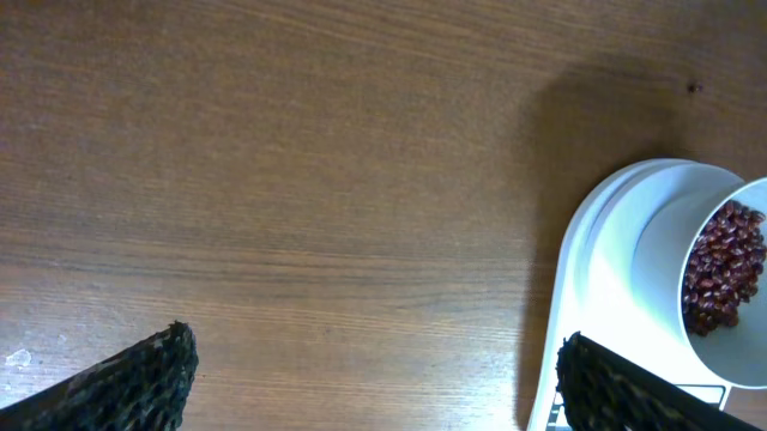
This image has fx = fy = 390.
What is the lateral distance, with direction, from the gripper tips to the bowl at (731, 351)? The horizontal offset in the image from the tool tip to the bowl at (731, 351) is 220 millimetres to the right.
How much approach distance remains between the fingertips and the scale at (597, 309)? The along-axis distance from the fingertips to the scale at (597, 309) works out to 130 millimetres.
Estimate how far the scale at (597, 309) sits to the left or right of the gripper tips. The side offset from the fingertips to the scale at (597, 309) works out to 140 millimetres to the right.
Along the approach axis, how far is the bowl at (731, 351) ahead of the jaws? The forward distance from the fingertips along the gripper's axis to the bowl at (731, 351) is 111 millimetres.
